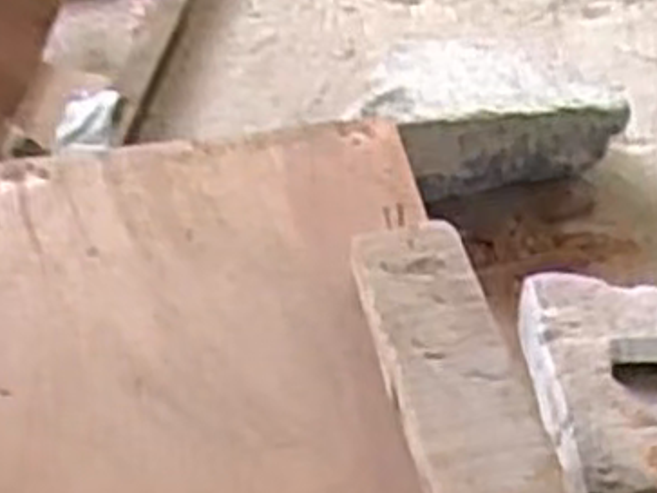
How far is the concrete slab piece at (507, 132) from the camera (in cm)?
100.1
